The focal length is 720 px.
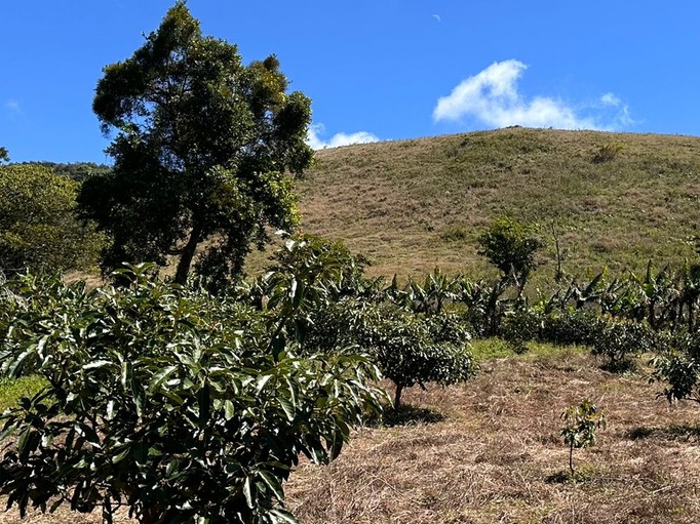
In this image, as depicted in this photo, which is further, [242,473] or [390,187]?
[390,187]

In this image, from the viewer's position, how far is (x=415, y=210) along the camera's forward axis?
53.3 metres

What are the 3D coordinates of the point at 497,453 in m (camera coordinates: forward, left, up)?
(11.42, -2.39, -3.09)

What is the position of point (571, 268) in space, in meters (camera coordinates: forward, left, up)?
(37.83, -11.84, -0.34)

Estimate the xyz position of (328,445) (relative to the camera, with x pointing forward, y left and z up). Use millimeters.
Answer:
(4699, 130, -1202)

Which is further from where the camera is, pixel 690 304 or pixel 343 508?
pixel 690 304

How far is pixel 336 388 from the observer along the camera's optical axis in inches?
181

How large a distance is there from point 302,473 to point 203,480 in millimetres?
6281

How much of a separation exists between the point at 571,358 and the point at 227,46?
1513cm

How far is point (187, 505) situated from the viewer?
4.49m

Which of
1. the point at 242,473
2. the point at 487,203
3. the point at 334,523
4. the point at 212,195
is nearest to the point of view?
the point at 242,473

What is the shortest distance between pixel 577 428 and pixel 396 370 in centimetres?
496

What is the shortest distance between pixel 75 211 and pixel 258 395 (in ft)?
79.6

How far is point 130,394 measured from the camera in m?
4.48

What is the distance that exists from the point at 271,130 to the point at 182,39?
4038 millimetres

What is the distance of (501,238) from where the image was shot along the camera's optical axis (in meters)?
32.6

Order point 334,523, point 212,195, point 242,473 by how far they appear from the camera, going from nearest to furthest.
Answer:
point 242,473 < point 334,523 < point 212,195

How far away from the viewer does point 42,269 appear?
81.0ft

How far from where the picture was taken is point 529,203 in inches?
1987

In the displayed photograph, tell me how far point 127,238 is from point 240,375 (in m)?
20.7

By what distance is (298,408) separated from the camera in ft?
14.9

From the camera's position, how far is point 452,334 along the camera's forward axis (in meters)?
16.1

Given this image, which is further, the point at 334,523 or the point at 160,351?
the point at 334,523
